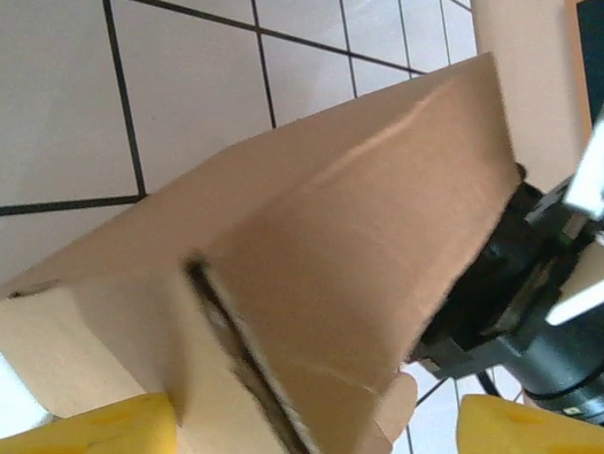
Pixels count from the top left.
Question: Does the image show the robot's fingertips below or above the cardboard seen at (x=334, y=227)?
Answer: Below

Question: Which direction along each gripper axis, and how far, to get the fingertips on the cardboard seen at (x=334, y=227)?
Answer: Right: 0.4 centimeters, then up: 3.7 centimeters, then forward: 1.2 centimeters

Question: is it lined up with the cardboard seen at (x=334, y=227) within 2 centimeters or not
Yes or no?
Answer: No

